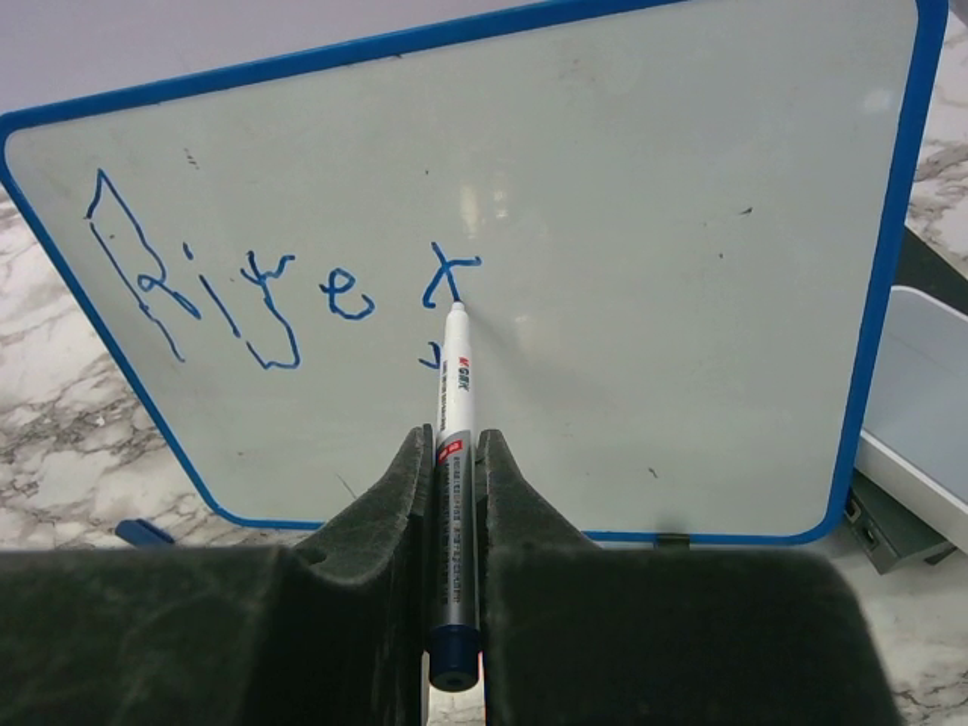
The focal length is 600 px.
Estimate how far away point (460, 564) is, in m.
0.099
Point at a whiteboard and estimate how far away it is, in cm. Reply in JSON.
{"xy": [657, 195], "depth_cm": 17.3}
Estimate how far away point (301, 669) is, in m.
0.046
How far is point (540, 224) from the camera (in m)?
0.186
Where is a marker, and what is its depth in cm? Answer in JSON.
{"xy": [456, 626], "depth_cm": 8.9}
